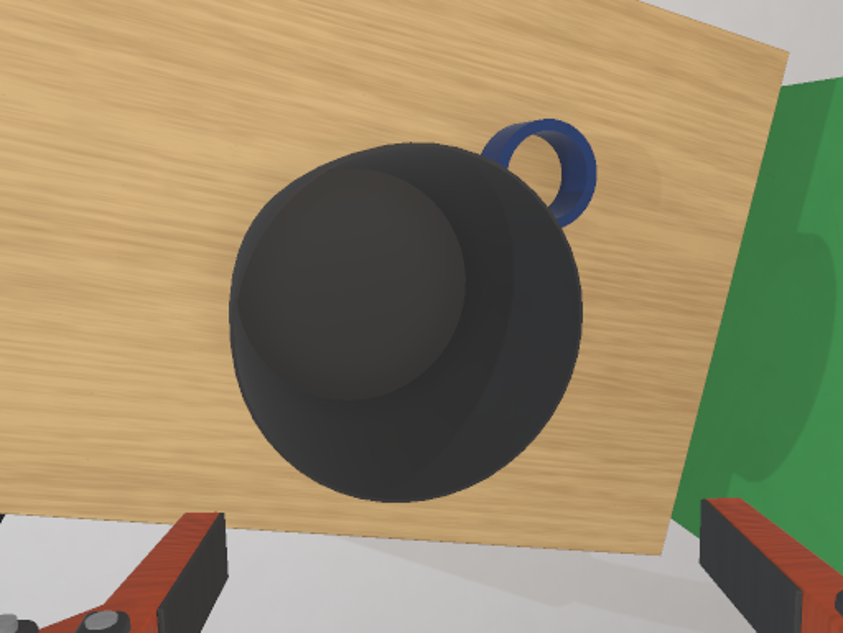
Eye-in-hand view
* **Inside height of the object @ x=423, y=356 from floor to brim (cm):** 19
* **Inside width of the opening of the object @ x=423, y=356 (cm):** 23
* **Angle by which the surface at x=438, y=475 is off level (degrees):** 89
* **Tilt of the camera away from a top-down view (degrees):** 20
